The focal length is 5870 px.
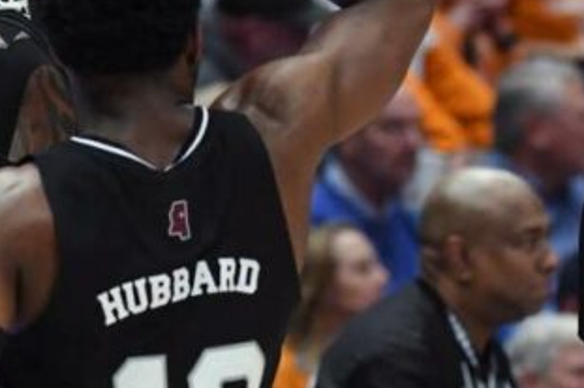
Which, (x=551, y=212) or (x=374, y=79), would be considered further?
(x=551, y=212)

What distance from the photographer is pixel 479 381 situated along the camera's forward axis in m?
13.7

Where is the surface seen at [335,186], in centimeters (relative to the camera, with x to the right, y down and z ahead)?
(14, -2, 1931)

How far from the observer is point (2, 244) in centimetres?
864

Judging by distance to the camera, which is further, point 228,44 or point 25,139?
point 228,44

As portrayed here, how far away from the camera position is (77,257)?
8.75m

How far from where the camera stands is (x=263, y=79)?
9.42m

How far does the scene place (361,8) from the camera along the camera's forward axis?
31.8 ft

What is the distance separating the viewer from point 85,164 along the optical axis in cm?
887

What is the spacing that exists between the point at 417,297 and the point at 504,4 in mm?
10604

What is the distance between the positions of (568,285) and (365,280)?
5.87ft

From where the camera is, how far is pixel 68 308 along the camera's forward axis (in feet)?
28.8

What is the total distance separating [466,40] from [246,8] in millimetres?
4194

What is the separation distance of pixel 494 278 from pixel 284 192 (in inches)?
183

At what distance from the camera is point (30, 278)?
8714 mm

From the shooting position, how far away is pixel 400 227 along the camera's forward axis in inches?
773

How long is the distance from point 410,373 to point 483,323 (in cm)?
64

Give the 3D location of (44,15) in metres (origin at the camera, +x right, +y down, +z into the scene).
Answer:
(-0.38, -0.28, 9.12)

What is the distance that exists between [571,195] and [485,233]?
6.79 metres

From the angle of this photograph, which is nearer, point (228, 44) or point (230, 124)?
point (230, 124)

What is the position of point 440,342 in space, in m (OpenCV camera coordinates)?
(0.34, 0.34, 13.50)
